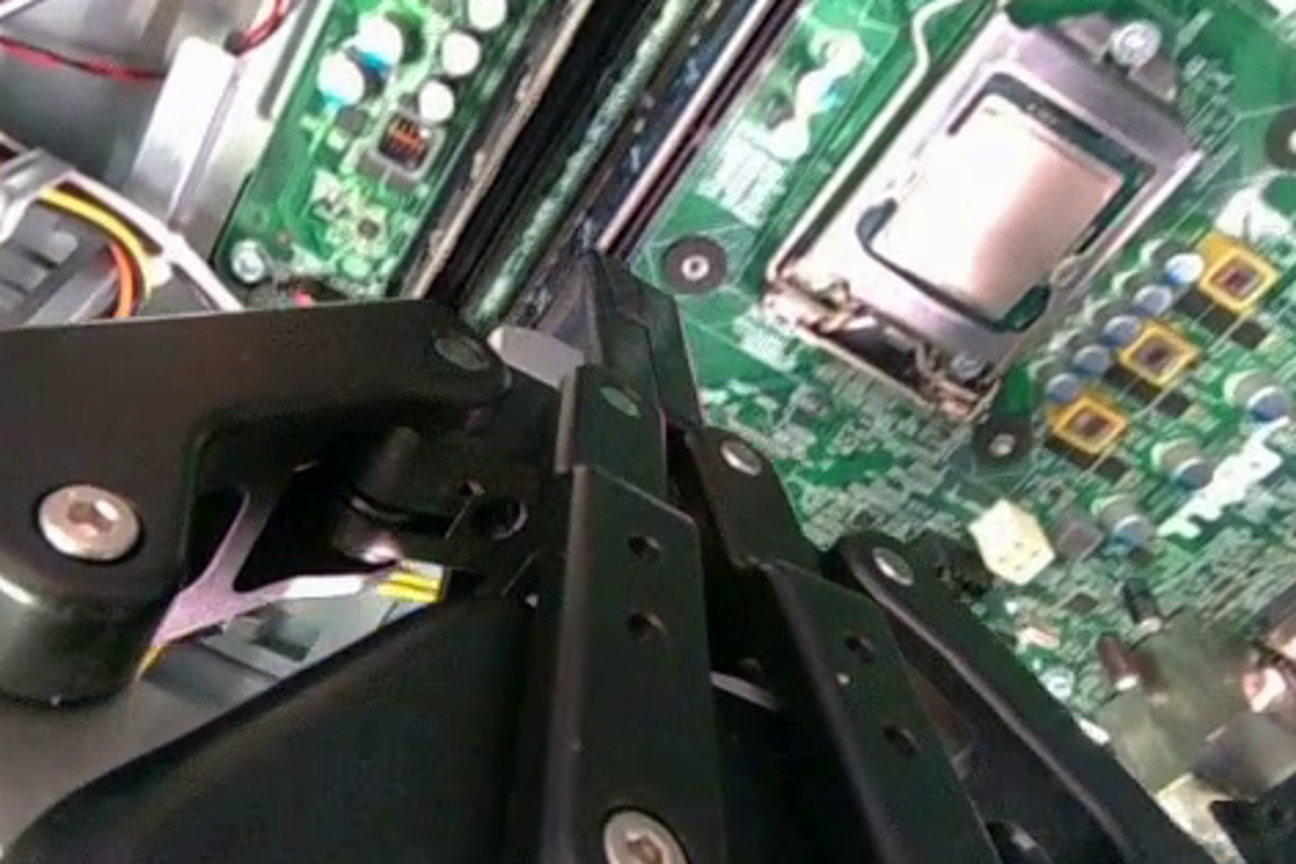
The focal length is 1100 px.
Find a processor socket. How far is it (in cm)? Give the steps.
Pixel: (945, 254)
Edge pixels: (847, 356), (1112, 66)
Apparent size = sqrt((1112 - 847)**2 + (356 - 66)**2) = 393 px
Physical size ~ 6.7 cm
Depth = focal length * physical size / apparent size = 1100 * 6.7 / 393 = 18.8 cm
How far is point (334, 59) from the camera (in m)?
0.186
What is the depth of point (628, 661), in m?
0.080
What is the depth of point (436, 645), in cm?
8.4
